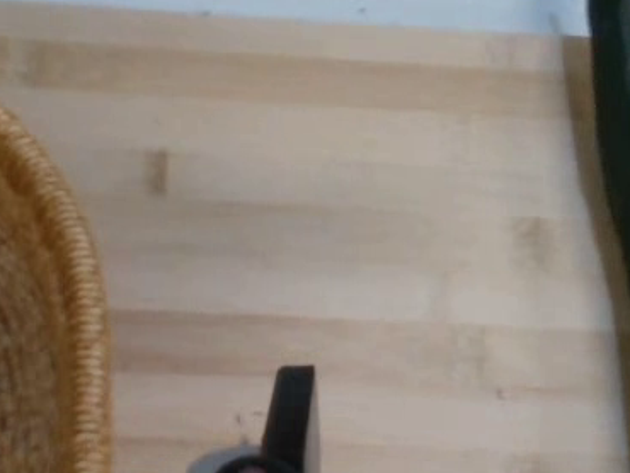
**Question:** What distance separates point (x=0, y=347) from the camera?
**Answer:** About 37.2 centimeters

**Question:** Is point (x=455, y=296) less than 20 centimeters away from where the picture was taken? True or false?
**Answer:** False

**Question:** Point (x=610, y=347): less than 20 centimeters from camera? True or false?
**Answer:** False

**Question:** distance camera point (x=181, y=56)
**Answer:** About 44.7 centimeters

